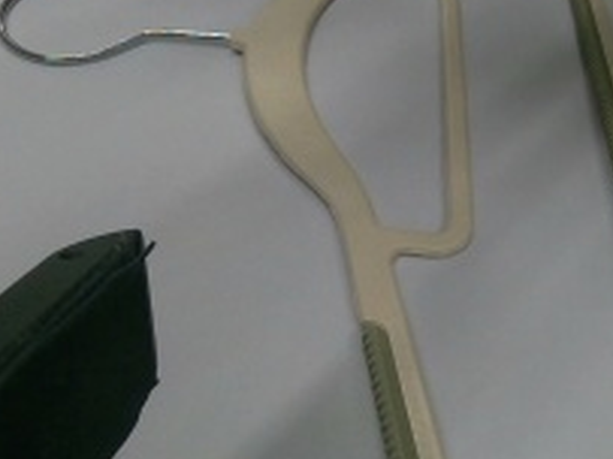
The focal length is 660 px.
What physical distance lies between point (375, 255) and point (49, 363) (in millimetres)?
108

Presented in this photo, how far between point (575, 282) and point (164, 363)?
105mm

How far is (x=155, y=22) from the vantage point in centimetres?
22.5

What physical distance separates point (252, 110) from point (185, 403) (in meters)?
0.093

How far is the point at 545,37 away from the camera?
226mm

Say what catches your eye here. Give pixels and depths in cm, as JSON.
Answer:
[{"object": "hook", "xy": [77, 58], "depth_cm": 21.2}]

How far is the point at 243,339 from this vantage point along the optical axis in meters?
0.156

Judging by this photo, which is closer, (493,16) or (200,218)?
(200,218)

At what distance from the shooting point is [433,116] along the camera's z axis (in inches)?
7.94

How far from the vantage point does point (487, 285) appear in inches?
6.53

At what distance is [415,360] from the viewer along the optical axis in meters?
0.153

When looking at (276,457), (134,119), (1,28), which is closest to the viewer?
(276,457)

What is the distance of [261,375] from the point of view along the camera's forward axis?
151 millimetres

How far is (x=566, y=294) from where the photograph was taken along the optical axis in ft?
0.540

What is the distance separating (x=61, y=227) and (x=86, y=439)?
105 mm

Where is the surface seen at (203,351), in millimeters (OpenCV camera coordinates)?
(-23, 28, 154)

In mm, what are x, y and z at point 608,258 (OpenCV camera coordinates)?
(82, 8, 171)

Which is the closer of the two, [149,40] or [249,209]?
[249,209]
